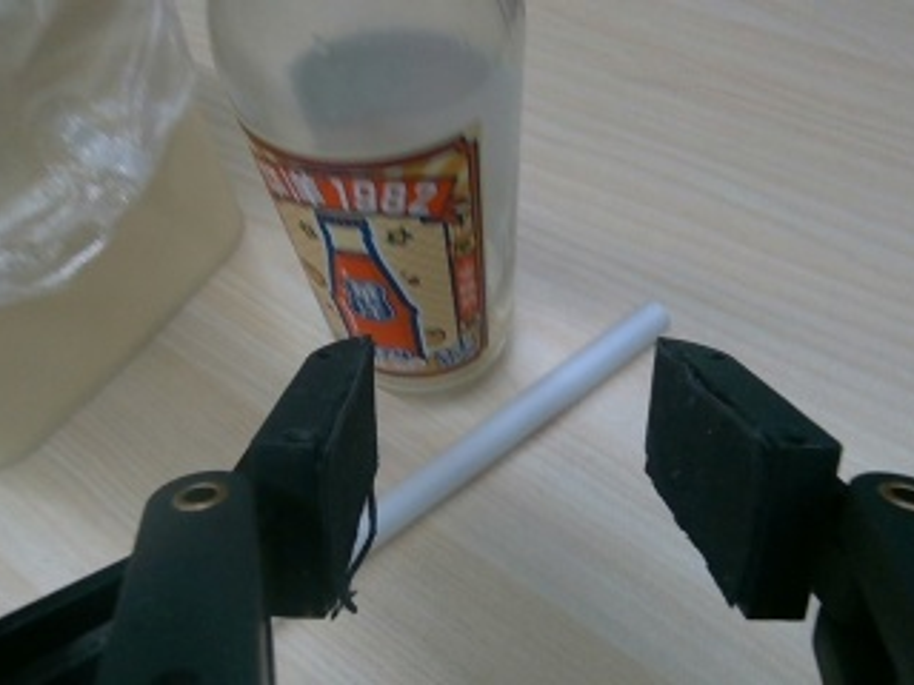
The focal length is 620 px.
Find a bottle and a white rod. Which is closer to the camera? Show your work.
Bottle: pixel (372, 84), depth: about 11.2 cm
White rod: pixel (629, 335), depth: about 20.9 cm
Depths: 11.2 < 20.9
Closer: bottle
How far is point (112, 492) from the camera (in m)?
0.201
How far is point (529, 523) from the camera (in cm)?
18.8
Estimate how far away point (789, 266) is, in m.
0.230
